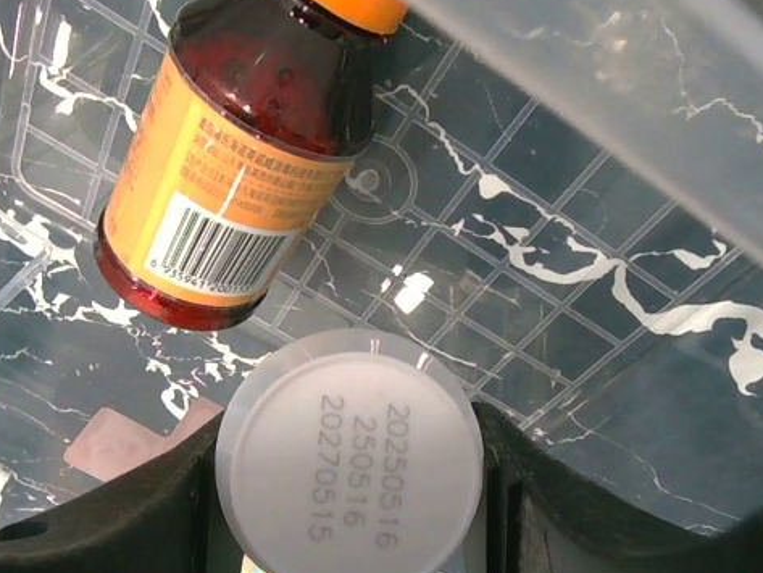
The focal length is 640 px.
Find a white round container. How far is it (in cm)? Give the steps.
Position in the image: (350, 443)
Edges: (216, 465), (481, 465)
Apparent size = 481 - 216 = 265 px
Real size ~ 4.3 cm
Distance from the camera = focal length * real size / apparent size = 640 * 4.3 / 265 = 10.4 cm
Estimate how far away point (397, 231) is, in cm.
17.9
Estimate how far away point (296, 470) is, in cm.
10.0
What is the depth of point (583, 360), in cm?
19.8
